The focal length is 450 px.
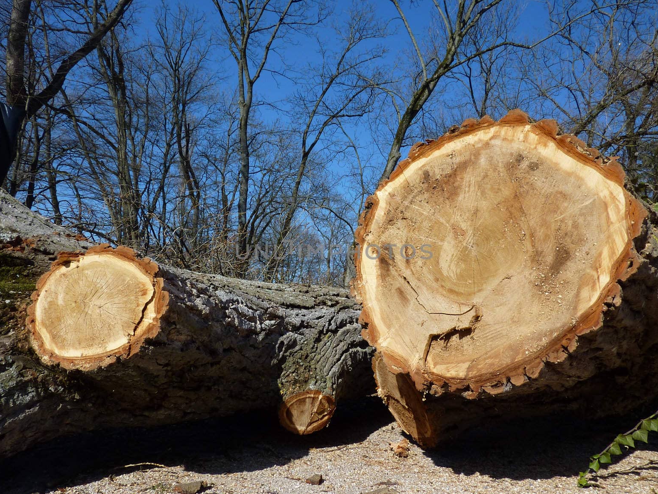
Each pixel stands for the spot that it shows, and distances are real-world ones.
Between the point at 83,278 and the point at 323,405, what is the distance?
5.06 ft

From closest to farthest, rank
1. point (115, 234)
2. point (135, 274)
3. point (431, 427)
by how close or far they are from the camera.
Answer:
1. point (135, 274)
2. point (431, 427)
3. point (115, 234)

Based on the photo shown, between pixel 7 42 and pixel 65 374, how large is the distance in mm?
6853

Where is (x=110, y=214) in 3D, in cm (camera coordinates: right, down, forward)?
(-306, -45, 627)

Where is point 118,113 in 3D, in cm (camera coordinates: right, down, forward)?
(-562, -357, 1200)

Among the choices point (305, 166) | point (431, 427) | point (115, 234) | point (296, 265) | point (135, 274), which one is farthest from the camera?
point (305, 166)

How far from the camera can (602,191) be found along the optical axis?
180 cm

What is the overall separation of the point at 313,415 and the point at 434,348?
108cm

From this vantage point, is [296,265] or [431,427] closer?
[431,427]

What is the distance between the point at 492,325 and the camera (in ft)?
6.30

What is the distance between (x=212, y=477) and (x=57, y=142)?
1036 cm

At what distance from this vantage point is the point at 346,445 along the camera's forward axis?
286cm

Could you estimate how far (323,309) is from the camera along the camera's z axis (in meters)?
3.03

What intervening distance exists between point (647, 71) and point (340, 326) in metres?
7.60

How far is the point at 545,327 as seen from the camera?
1.80 metres

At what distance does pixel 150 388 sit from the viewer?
225 centimetres

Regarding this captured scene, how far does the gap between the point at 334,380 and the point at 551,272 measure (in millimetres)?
1495

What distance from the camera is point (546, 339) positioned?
5.86 feet

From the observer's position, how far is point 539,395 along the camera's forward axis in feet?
7.77

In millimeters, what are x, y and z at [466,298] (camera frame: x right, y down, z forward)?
(629, 238, 2031)

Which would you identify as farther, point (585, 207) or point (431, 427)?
point (431, 427)

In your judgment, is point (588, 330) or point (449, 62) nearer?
point (588, 330)

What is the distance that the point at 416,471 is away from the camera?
2.36m
